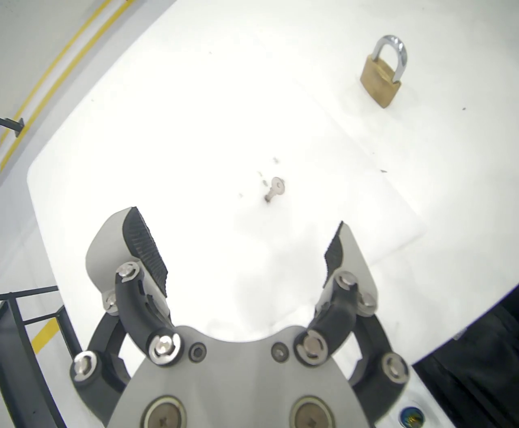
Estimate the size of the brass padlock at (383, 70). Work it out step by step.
Real span: about 6.2 cm
Edge pixels: (374, 99), (395, 36)
Span in pixels = sqrt((395 - 374)^2 + (99 - 36)^2) = 66 px
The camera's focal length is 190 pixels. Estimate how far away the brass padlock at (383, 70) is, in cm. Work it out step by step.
Distance = focal length * real span / span in pixels = 190 * 6.2 / 66 = 17.8 cm
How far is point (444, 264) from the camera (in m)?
0.171
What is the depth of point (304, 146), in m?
0.218
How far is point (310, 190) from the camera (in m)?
0.211
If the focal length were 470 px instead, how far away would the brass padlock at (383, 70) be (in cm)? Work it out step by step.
Distance = focal length * real span / span in pixels = 470 * 6.2 / 66 = 44.2 cm
